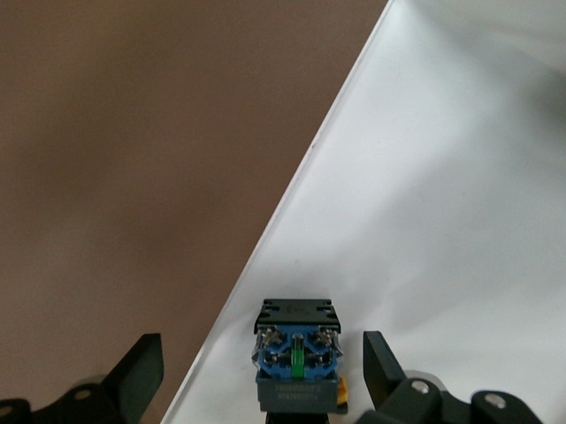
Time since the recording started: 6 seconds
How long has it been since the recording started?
6 seconds

depth of point (x=370, y=58)
Give it in m.
0.158 m

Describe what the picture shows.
Two black gripper fingers are on either side of a small black and blue device with a green part in its middle, against a white surface next to a brown one.

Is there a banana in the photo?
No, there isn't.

